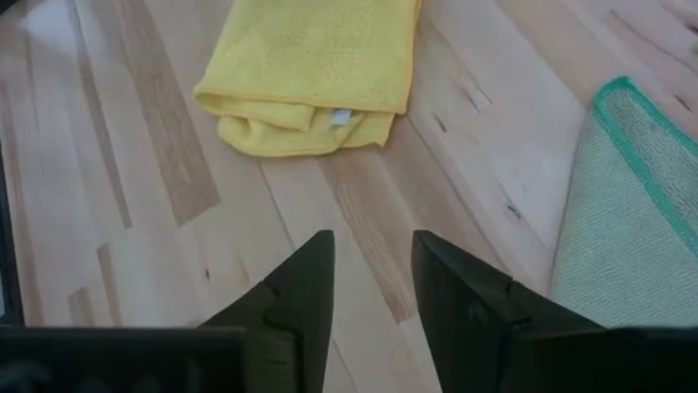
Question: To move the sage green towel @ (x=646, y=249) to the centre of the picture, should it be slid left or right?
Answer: left

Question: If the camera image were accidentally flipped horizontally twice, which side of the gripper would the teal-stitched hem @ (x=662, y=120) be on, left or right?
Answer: right

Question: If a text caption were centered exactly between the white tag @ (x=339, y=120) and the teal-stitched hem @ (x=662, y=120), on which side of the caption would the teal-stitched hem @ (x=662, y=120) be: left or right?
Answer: right

